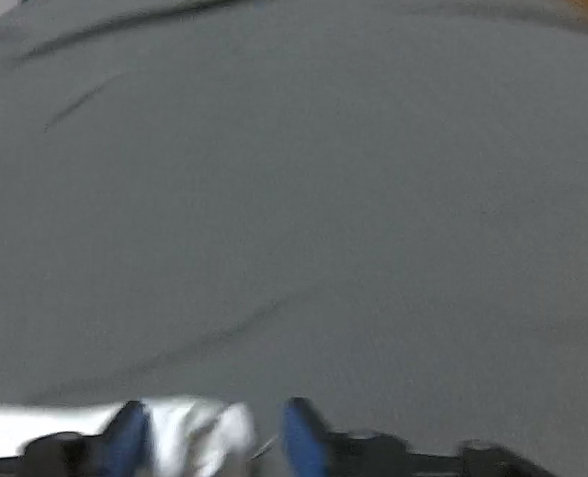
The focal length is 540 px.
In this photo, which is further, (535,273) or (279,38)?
(279,38)

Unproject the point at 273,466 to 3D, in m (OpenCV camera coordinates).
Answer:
(-0.005, 0.066, 0.148)

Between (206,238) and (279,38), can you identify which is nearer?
(206,238)

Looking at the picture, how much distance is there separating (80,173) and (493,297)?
0.206m

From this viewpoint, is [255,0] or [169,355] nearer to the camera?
[169,355]

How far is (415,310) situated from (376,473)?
0.091 metres

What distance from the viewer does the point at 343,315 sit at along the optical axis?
17.2 cm

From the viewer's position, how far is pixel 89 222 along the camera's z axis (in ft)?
0.773

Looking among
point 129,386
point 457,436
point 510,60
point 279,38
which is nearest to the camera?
point 457,436

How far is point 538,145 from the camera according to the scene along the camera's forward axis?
0.190m

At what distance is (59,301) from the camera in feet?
0.693

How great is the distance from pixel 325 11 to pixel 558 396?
233mm

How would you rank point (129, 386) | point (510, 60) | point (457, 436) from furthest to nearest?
point (510, 60)
point (129, 386)
point (457, 436)

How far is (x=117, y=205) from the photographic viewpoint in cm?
23.6

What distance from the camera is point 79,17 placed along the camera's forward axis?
1.317 ft

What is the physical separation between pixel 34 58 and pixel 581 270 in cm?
40.6

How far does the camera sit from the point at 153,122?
26.7 centimetres

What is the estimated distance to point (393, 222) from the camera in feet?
0.618

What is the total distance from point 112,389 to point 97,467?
10.3 cm

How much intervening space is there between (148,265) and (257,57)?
5.19 inches

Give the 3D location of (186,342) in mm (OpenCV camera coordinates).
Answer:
(-37, 36, 182)

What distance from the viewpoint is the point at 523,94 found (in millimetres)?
208

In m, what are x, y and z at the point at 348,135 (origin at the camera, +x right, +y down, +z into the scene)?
(0.023, -0.043, 0.220)
